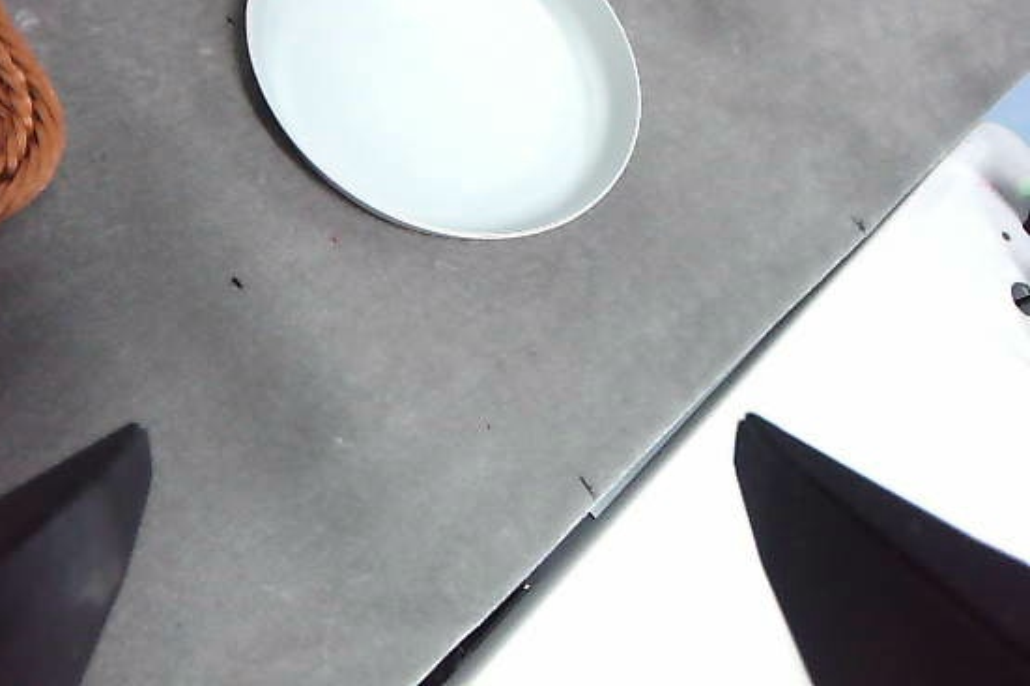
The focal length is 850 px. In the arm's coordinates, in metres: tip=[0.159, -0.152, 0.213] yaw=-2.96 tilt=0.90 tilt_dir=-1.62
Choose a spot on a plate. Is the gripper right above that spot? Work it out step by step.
Plate: pixel (442, 58)
Spot straight below the gripper: (289, 601)
Gap right in the picture ≈ 0.047 m
Gap up in the picture ≈ 0.234 m
Picture right, in the arm's axes = (cos(yaw), sin(yaw)) = (cos(-2.96), sin(-2.96)) = (-0.984, -0.181)
Picture up, in the arm's axes = (-sin(yaw), cos(yaw)) = (0.181, -0.984)
Move = gap right × picture right + gap up × picture up = 0.047 × (-0.984, -0.181) + 0.234 × (0.181, -0.984) = (-0.004, -0.239) m
New position = tip + move = (0.159, -0.152) + (-0.004, -0.239) = (0.155, -0.391) m
Distance to move = √((-0.004)² + (-0.239)²) = 0.239 m
Lined up (within 0.02 m)? 0.239 ≥ 0.02, so no
